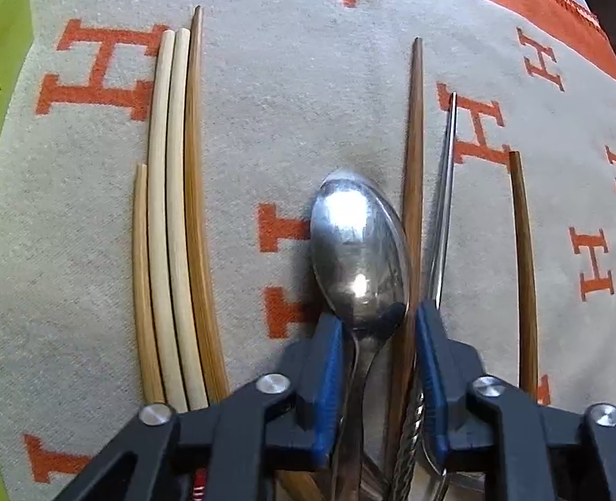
As far as I can tell, the spot at x=234, y=402 is 3 inches from the camera.
The distance of the spot at x=444, y=158 from the spot at x=234, y=402 is about 5 inches.
The spot at x=541, y=72 is at a depth of 8 inches.
The segment joining the spot at x=541, y=72 and the spot at x=273, y=240 has a length of 9 inches.
The spot at x=426, y=150 sits 6 inches from the camera.
Given the spot at x=531, y=166 and the spot at x=273, y=240, the farther one from the lens is the spot at x=531, y=166.
